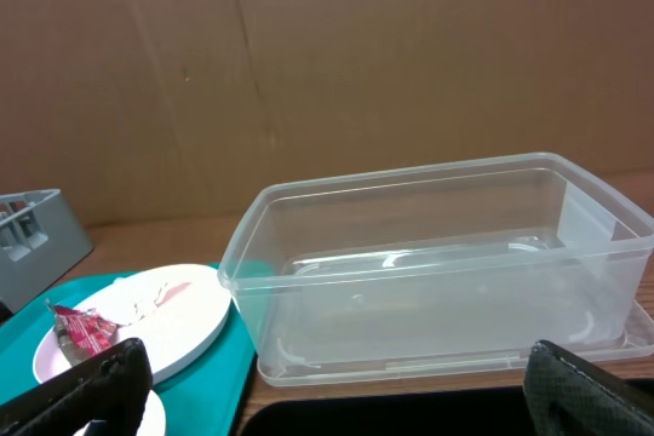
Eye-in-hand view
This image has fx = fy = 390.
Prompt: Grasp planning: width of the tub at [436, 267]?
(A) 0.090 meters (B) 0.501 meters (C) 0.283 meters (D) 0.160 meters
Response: (C) 0.283 meters

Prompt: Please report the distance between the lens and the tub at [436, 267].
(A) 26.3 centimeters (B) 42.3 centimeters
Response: (A) 26.3 centimeters

